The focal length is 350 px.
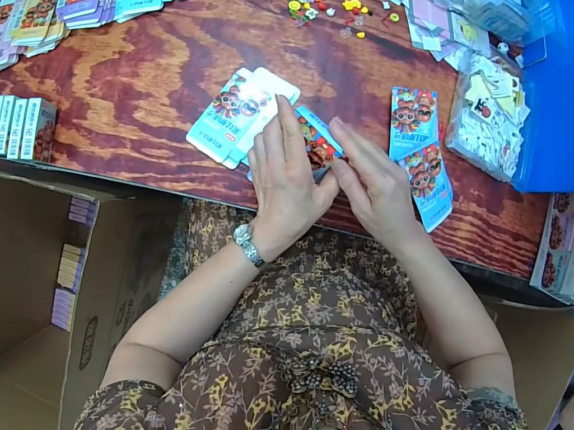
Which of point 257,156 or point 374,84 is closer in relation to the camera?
point 257,156

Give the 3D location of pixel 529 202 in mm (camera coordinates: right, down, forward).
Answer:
(467, -29, 535)

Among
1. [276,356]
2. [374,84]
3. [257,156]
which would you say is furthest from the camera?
[374,84]

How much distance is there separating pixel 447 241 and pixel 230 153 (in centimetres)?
35.9

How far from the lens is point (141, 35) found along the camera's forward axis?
0.449m

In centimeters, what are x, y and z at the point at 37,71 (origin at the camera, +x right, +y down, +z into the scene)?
(-40.6, -25.4, 43.1)

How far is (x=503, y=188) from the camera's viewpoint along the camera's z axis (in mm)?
523

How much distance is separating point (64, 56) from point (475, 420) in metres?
0.697

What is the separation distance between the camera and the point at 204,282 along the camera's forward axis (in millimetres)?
342

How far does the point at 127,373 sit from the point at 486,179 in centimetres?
58.8

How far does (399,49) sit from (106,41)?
468 mm

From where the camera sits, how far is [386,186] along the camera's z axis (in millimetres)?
328

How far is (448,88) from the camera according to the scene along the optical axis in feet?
1.668

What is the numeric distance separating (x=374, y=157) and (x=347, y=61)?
0.763ft

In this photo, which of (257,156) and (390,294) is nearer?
(257,156)

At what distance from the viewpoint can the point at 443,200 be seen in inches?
19.09

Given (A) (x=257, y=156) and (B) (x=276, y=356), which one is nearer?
(B) (x=276, y=356)

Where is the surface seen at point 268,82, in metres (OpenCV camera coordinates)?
(-0.022, -0.187, 0.463)

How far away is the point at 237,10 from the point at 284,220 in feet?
1.143

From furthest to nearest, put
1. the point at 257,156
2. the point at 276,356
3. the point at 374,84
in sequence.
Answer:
the point at 374,84, the point at 257,156, the point at 276,356

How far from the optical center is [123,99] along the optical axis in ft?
1.480

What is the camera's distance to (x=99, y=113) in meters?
0.448

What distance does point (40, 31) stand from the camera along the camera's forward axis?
40.3cm
